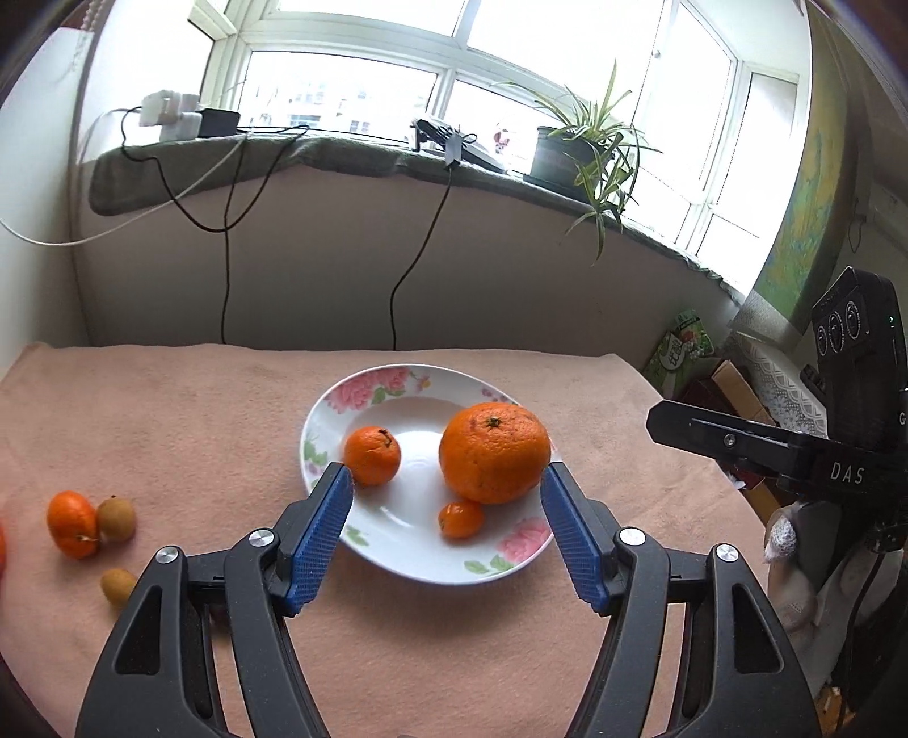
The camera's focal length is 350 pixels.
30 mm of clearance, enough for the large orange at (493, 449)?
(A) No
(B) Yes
A
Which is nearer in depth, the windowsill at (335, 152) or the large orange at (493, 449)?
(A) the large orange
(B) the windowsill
A
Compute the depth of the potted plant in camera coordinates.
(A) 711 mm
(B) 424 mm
B
